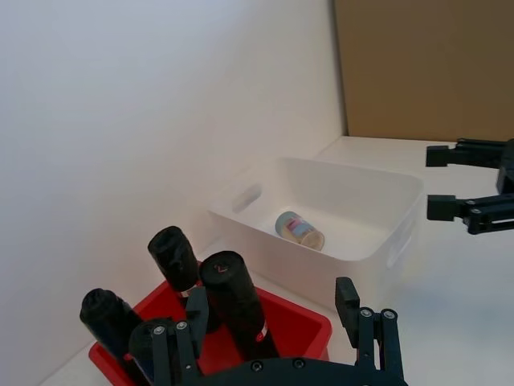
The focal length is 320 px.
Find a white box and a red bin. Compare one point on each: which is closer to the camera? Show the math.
White box: pixel (365, 209), depth ≈ 52.9 cm
Red bin: pixel (302, 331), depth ≈ 35.5 cm
Depths: 35.5 < 52.9
Closer: red bin
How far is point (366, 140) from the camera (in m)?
0.832
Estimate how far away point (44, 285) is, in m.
0.413
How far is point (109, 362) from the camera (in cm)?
35.5
